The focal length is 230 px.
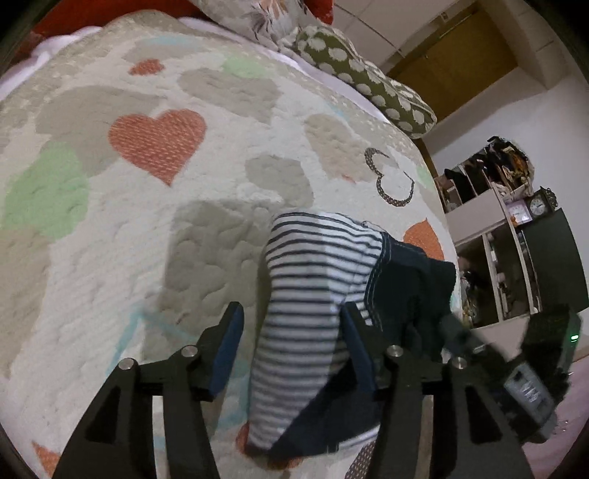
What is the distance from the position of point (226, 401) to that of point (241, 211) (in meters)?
0.13

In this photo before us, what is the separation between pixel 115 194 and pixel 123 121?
81 mm

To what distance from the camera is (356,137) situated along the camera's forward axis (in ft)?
1.01

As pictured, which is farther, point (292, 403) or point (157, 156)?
point (157, 156)

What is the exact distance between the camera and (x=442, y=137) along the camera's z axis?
2132mm

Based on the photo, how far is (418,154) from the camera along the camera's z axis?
459 mm

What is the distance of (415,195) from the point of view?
336 mm

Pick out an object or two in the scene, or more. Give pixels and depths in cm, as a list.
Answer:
- bunched pants (316, 294): 11.7 cm

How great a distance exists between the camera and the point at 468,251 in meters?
1.28

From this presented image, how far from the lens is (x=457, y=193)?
1.70 metres

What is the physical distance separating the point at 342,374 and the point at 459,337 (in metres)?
0.10

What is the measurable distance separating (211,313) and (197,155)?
0.410ft

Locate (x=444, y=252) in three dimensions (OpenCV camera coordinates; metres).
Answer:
(0.258, 0.008, 0.323)

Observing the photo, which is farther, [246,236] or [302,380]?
[246,236]

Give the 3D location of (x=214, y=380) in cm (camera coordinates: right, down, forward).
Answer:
(-2.8, 4.7, 6.7)

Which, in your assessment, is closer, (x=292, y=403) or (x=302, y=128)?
(x=292, y=403)

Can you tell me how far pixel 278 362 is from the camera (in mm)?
110

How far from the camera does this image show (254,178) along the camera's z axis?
18.6cm
